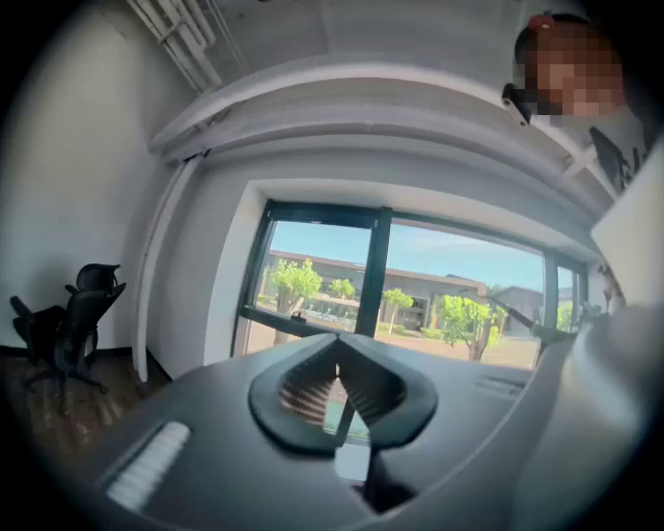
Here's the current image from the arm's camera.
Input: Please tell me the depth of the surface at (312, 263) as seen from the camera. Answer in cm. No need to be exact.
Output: The depth is 103 cm.
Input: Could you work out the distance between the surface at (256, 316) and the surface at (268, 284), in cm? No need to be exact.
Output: Straight line: 24 cm.
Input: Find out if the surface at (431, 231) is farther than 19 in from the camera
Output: Yes
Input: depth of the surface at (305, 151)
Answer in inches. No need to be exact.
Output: 31 in.
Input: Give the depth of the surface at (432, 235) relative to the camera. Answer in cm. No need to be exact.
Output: The camera is 89 cm from the surface at (432, 235).
